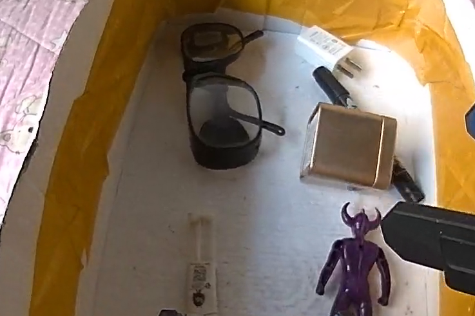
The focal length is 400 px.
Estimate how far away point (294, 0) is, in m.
0.301
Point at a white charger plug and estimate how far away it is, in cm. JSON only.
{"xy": [325, 46], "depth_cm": 30.5}
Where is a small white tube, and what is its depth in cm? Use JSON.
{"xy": [202, 287], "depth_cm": 22.7}
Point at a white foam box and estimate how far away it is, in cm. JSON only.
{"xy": [84, 29], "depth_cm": 17.7}
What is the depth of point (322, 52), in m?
0.303
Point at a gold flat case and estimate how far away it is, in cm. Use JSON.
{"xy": [348, 151], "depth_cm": 23.1}
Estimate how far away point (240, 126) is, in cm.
27.9
